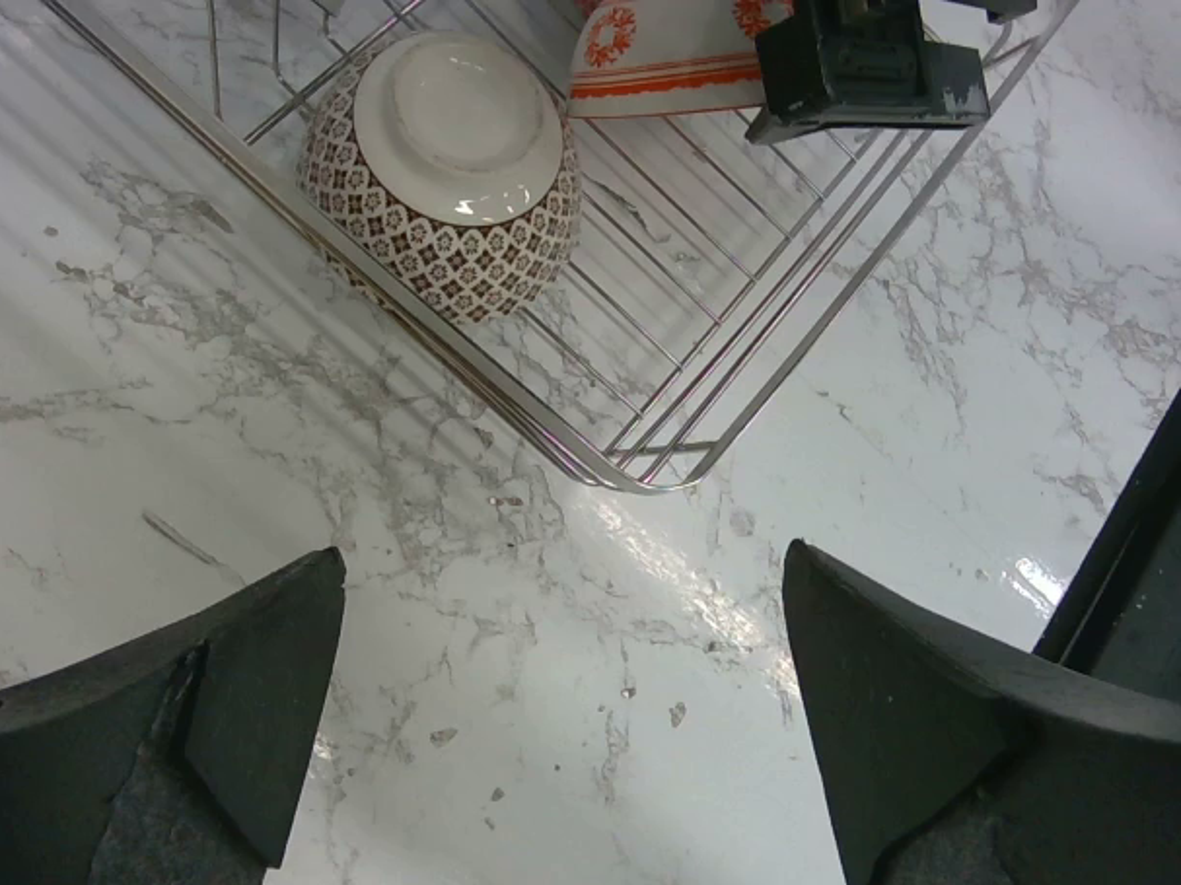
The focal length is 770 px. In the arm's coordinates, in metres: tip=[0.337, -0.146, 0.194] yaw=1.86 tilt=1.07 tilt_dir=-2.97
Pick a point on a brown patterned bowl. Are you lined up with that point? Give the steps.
Brown patterned bowl: at (452, 176)
Going straight down, the gripper lands at: (479, 587)
Offset right in the picture ~ -0.019 m
Offset up in the picture ~ 0.135 m
Picture right, in the arm's axes = (cos(yaw), sin(yaw)) = (cos(1.86), sin(1.86)) = (-0.285, 0.958)
Picture up, in the arm's axes = (-sin(yaw), cos(yaw)) = (-0.958, -0.285)
Move = offset right * picture right + offset up * picture up = -0.019 * (-0.285, 0.958) + 0.135 * (-0.958, -0.285) = (-0.124, -0.057) m
Target = tip + move = (0.337, -0.146) + (-0.124, -0.057) = (0.213, -0.203) m
Distance to move = sqrt((-0.124)**2 + (-0.057)**2) = 0.136 m
Lined up (within 0.02 m)? 0.136 >= 0.02, so no
